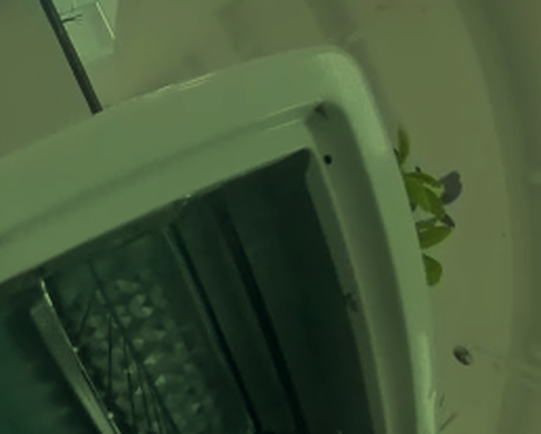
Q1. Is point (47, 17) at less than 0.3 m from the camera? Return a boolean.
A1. False

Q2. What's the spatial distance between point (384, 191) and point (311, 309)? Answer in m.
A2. 0.058 m.

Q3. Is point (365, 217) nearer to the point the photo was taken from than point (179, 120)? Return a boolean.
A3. False

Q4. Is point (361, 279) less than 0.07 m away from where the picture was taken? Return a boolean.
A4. False

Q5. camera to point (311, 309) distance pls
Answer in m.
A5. 0.136 m.

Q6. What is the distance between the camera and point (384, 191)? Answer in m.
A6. 0.108 m.

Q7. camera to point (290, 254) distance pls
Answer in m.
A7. 0.132 m.

